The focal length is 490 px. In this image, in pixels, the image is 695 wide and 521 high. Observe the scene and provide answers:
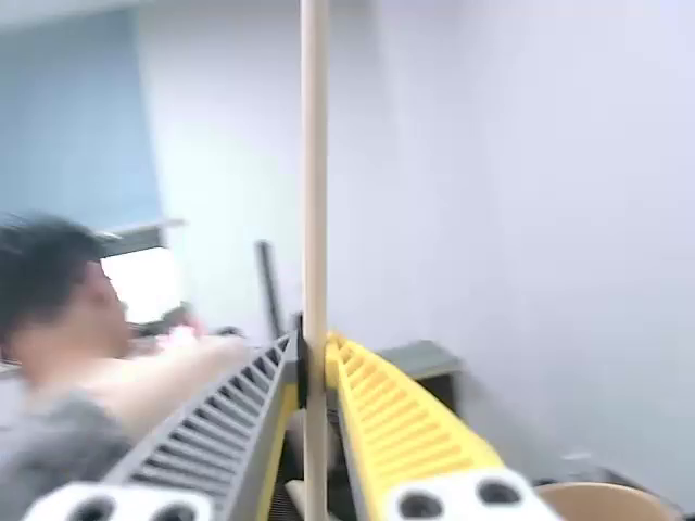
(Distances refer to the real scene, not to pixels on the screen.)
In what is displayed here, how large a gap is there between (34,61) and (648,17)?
2.001 m

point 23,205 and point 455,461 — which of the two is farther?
point 23,205

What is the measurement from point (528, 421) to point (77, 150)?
6.186 ft

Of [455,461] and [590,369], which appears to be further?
[590,369]

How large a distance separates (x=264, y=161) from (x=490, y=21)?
34.54 inches

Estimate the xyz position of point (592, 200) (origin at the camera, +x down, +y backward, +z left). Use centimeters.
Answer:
(-12.4, -113.1, -58.5)

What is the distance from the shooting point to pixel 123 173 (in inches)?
73.31

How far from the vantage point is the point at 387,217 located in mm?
1782

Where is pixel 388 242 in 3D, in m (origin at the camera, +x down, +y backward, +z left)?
(-0.043, -1.782, -0.190)

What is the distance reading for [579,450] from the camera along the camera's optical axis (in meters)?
1.421

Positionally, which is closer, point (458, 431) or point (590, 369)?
point (458, 431)

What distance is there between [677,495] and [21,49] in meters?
2.486

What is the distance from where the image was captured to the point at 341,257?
70.38 inches

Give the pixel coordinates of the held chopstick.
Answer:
(314,162)

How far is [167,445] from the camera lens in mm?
85

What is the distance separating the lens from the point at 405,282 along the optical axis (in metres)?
1.777

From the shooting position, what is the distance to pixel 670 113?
88.4cm

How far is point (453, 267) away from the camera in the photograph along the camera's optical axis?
170.2 centimetres
